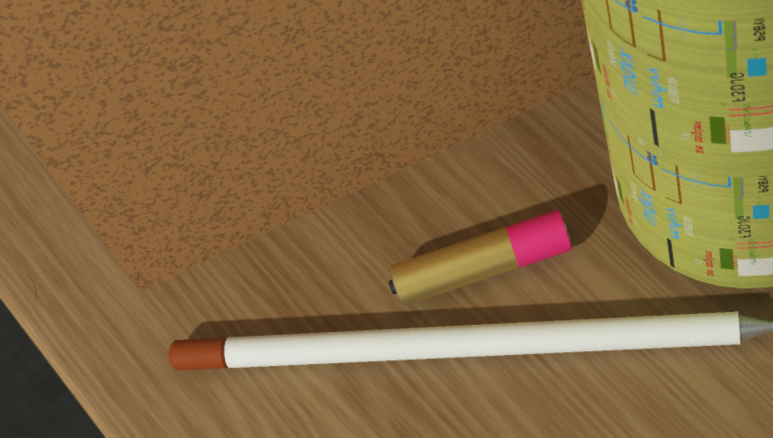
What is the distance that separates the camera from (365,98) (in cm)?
39.2

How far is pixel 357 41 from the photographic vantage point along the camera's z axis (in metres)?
0.374

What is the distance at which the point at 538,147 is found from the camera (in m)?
0.417

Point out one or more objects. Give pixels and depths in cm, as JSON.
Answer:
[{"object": "battery", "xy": [479, 257], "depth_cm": 39.3}]

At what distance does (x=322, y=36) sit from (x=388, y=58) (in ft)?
0.073

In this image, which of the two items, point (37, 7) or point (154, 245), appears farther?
point (154, 245)

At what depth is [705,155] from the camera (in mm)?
331

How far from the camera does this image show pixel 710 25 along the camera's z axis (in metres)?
0.291

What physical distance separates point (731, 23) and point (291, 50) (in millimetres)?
114

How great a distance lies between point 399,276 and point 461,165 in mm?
40

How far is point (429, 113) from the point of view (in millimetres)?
408

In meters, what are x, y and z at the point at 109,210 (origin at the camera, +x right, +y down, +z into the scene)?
(-0.066, -0.002, 0.389)

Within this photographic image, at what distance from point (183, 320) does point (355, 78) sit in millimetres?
79

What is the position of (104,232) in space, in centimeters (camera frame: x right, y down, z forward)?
(-6.9, 0.3, 39.5)

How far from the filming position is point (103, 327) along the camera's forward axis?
0.418 meters

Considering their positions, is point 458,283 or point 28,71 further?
point 458,283

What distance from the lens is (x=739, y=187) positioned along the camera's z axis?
0.339 meters

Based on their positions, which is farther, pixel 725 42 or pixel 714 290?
pixel 714 290
